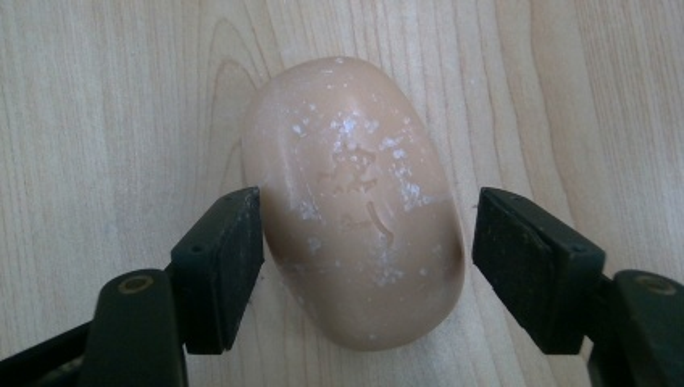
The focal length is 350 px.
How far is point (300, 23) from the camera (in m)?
0.127
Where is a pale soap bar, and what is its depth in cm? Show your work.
Pixel: (355, 200)
Edge pixels: (267, 238), (442, 168)
Size in pixels = √((442 − 267)² + (238 − 168)²) = 188 px
Physical size ≈ 4.7 cm
Distance = focal length × physical size ÷ size in pixels = 350 × 4.7 ÷ 188 = 8.8 cm
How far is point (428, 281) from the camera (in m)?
0.099
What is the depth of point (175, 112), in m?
0.124
